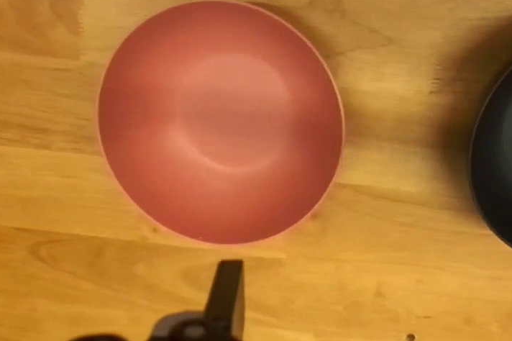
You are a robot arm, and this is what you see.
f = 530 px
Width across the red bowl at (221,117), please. 17.3 cm, roughly.
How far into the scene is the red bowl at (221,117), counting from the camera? The red bowl at (221,117) sits about 42.7 cm away.
